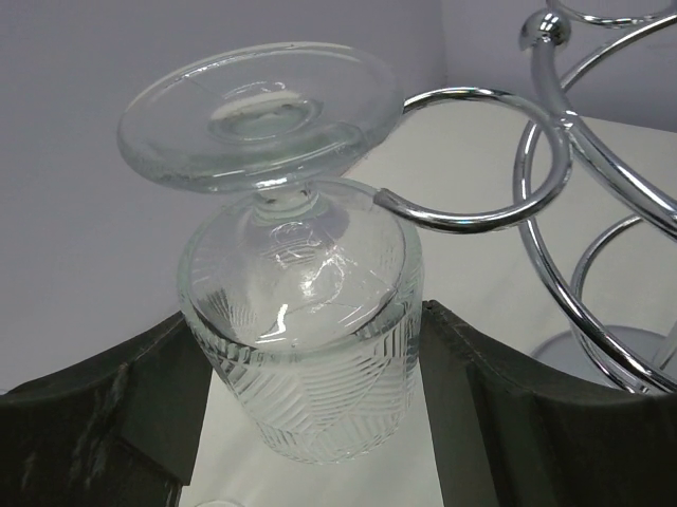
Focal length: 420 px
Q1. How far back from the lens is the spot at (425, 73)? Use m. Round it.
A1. Maybe 0.57 m.

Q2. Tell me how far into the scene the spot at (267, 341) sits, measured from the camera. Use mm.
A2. The spot at (267, 341) sits about 97 mm away.

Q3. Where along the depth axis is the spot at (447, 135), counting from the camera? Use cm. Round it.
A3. It's roughly 52 cm from the lens.

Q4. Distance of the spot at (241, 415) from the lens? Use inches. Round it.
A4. I'd estimate 13 in.

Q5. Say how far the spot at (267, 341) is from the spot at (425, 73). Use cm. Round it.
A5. About 56 cm, straight-line.

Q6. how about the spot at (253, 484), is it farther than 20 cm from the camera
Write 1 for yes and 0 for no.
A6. 1

